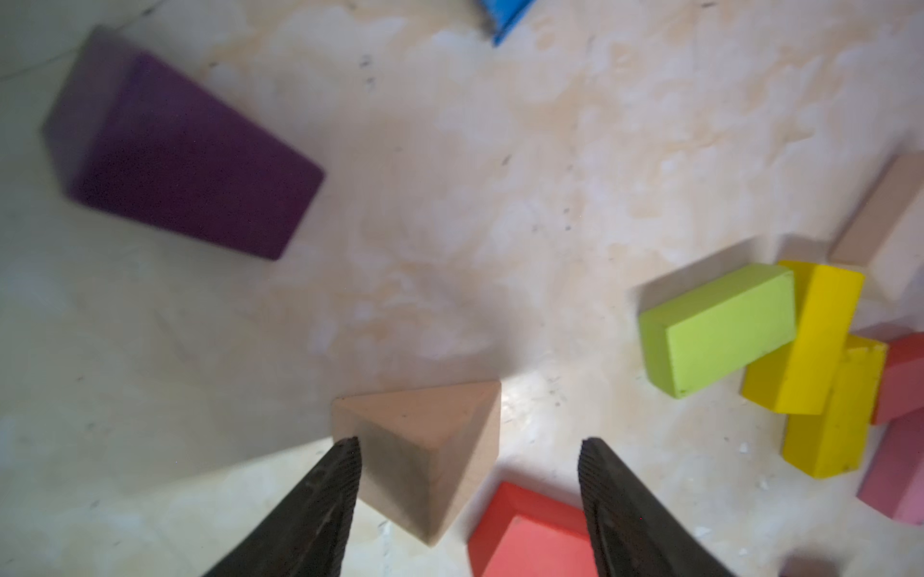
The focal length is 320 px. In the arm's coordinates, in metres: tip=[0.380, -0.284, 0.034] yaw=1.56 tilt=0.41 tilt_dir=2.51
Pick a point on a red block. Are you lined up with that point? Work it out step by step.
Red block: at (531, 540)
Where the gripper would land: (466, 459)
Offset right in the image: about 0.026 m
Offset up in the image: about -0.041 m
Image right, in the arm's axes = (cos(yaw), sin(yaw)) = (cos(1.56), sin(1.56)) = (0.011, 1.000)
Image up, in the arm's axes = (-sin(yaw), cos(yaw)) = (-1.000, 0.011)
Move = offset right * image right + offset up * image up = 0.026 * (0.011, 1.000) + (-0.041) * (-1.000, 0.011) = (0.041, 0.026) m
Target = tip + move = (0.380, -0.284) + (0.041, 0.026) = (0.421, -0.258) m
Distance to move = sqrt(0.041^2 + 0.026^2) = 0.049 m
Lined up (within 0.02 m)? 0.049 >= 0.02, so no
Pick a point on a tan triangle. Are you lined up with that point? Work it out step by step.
Tan triangle: at (424, 448)
Where the gripper would land: (466, 459)
Offset right in the image: about -0.013 m
Offset up in the image: about 0.011 m
Image right, in the arm's axes = (cos(yaw), sin(yaw)) = (cos(1.56), sin(1.56)) = (0.011, 1.000)
Image up, in the arm's axes = (-sin(yaw), cos(yaw)) = (-1.000, 0.011)
Move = offset right * image right + offset up * image up = -0.013 * (0.011, 1.000) + 0.011 * (-1.000, 0.011) = (-0.011, -0.013) m
Target = tip + move = (0.380, -0.284) + (-0.011, -0.013) = (0.369, -0.297) m
Distance to move = sqrt((-0.011)^2 + (-0.013)^2) = 0.017 m
Lined up (within 0.02 m)? 0.017 < 0.02, so yes
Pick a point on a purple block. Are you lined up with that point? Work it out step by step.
Purple block: at (184, 165)
Where the gripper would land: (466, 459)
Offset right in the image: about -0.061 m
Offset up in the image: about 0.075 m
Image right, in the arm's axes = (cos(yaw), sin(yaw)) = (cos(1.56), sin(1.56)) = (0.011, 1.000)
Image up, in the arm's axes = (-sin(yaw), cos(yaw)) = (-1.000, 0.011)
Move = offset right * image right + offset up * image up = -0.061 * (0.011, 1.000) + 0.075 * (-1.000, 0.011) = (-0.076, -0.060) m
Target = tip + move = (0.380, -0.284) + (-0.076, -0.060) = (0.304, -0.344) m
Distance to move = sqrt((-0.076)^2 + (-0.060)^2) = 0.097 m
Lined up (within 0.02 m)? 0.097 >= 0.02, so no
